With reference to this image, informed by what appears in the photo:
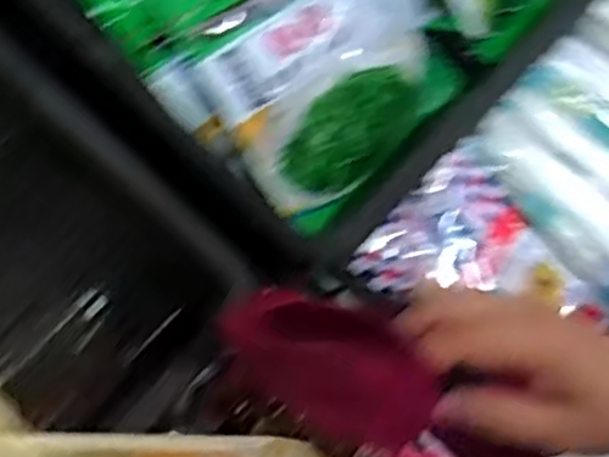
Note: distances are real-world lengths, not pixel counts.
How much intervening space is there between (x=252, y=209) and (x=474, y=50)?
23.0 centimetres

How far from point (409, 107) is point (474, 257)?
0.696 feet

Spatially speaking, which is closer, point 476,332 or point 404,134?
point 476,332

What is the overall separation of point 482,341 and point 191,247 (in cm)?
24.2

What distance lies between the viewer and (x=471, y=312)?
1.177 ft

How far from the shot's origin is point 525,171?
818mm

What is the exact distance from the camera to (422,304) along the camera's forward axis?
375 mm

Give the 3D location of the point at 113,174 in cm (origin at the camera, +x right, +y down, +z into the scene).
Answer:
(-12.8, -3.7, 54.2)

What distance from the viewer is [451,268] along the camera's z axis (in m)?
0.786

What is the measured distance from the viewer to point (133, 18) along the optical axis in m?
0.540

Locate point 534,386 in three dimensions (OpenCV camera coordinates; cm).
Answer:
(9.6, 6.5, 34.8)

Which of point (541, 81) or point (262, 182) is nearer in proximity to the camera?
point (262, 182)

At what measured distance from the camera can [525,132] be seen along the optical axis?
83.7cm

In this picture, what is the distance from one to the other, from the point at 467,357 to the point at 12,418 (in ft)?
1.093

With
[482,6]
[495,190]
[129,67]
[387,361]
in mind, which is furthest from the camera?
[495,190]

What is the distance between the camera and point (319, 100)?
0.583 meters

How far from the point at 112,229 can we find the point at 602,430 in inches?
16.59

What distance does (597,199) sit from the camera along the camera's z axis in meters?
0.838

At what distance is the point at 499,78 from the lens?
2.153 feet

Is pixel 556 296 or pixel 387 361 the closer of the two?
pixel 387 361

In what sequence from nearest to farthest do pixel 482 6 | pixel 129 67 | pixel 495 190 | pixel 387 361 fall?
pixel 387 361 → pixel 129 67 → pixel 482 6 → pixel 495 190

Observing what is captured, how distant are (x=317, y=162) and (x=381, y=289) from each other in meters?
0.201

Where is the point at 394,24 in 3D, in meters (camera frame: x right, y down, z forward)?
(0.070, -0.158, 0.620)
